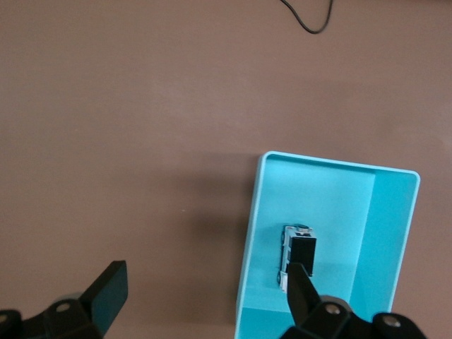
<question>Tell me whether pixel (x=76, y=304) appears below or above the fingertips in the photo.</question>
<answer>In the photo, pixel (x=76, y=304) is below the fingertips.</answer>
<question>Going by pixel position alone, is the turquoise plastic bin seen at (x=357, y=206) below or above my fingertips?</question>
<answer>The turquoise plastic bin seen at (x=357, y=206) appears above the fingertips in the image.</answer>
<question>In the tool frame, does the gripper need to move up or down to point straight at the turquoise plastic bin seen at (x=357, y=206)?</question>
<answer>Shift down.</answer>
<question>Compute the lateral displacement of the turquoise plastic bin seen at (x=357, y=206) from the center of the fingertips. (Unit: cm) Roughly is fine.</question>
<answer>Around 26 cm to the right.</answer>
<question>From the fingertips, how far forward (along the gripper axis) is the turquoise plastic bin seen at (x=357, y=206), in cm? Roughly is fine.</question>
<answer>About 34 cm.</answer>
